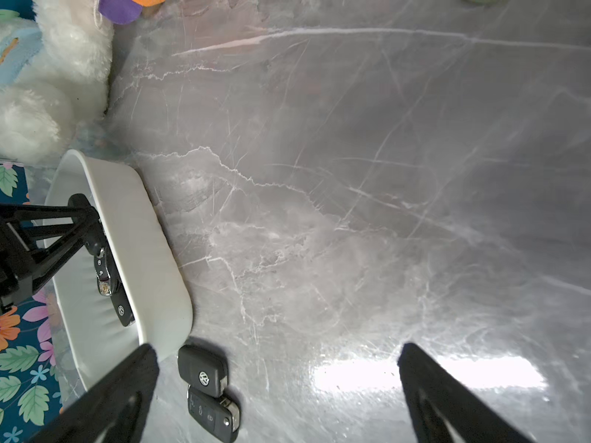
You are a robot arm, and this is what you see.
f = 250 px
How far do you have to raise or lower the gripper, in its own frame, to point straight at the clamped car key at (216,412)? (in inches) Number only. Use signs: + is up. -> -6.7
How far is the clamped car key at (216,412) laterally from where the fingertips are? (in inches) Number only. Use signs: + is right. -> -1.9
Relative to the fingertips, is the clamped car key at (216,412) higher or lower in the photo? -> lower
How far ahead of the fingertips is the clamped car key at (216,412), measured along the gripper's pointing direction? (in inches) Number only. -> 2.7
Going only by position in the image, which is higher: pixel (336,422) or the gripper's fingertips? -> the gripper's fingertips
